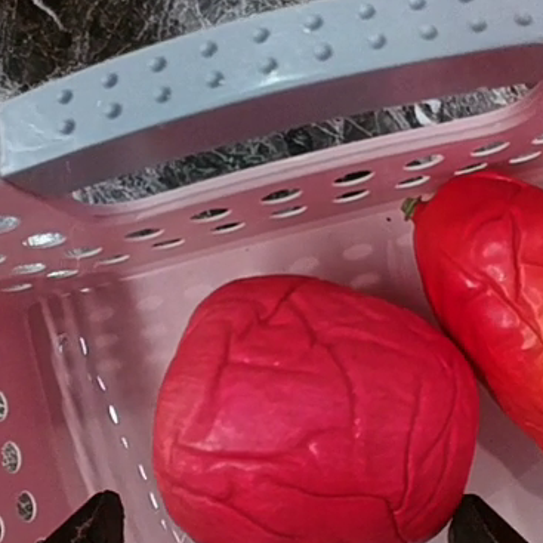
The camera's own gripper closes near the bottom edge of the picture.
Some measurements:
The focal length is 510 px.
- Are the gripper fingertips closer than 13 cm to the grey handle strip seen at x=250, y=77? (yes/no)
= yes
